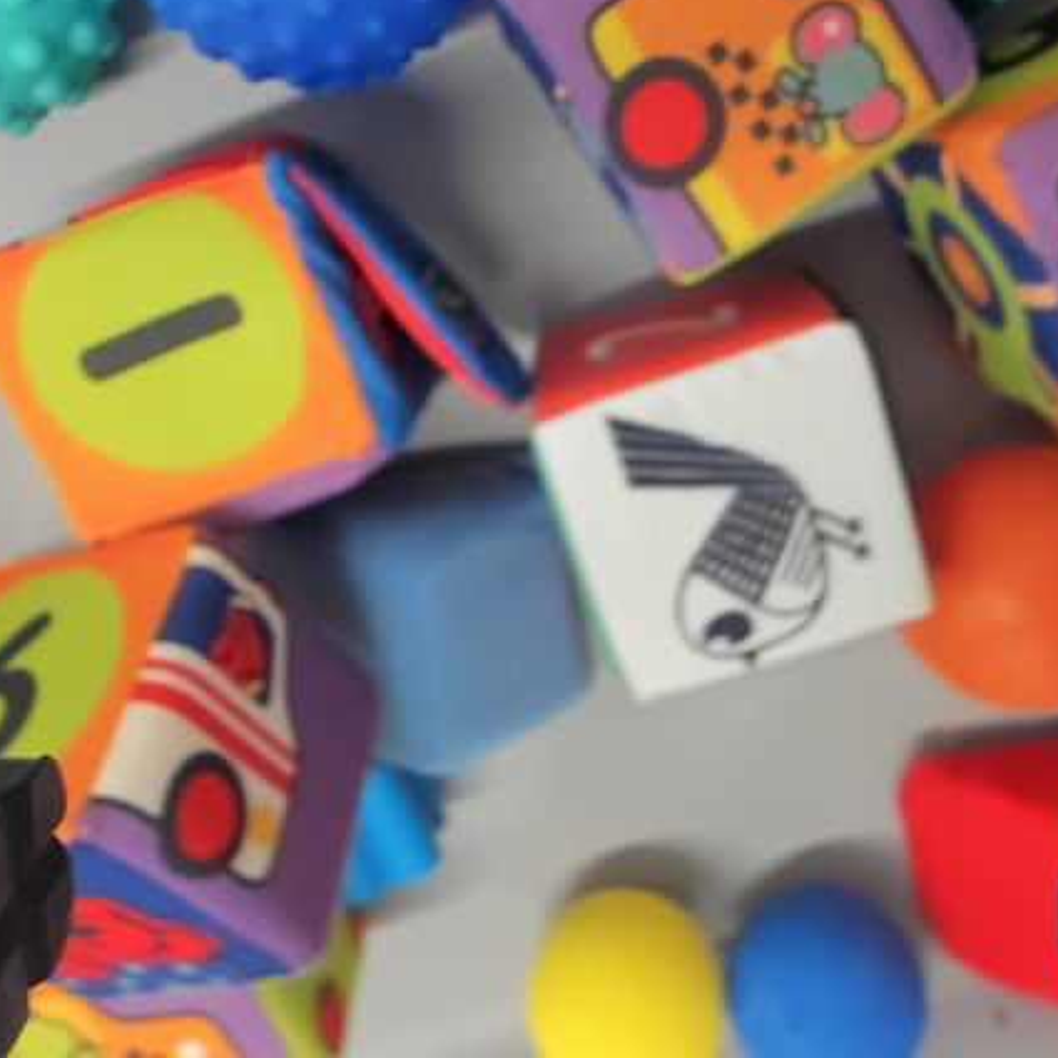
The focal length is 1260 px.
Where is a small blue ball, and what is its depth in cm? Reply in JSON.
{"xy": [827, 984], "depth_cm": 37.1}
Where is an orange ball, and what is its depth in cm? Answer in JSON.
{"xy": [1049, 548], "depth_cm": 31.1}
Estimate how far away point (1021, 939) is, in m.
0.38
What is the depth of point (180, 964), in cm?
27.9
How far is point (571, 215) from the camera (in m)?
0.35
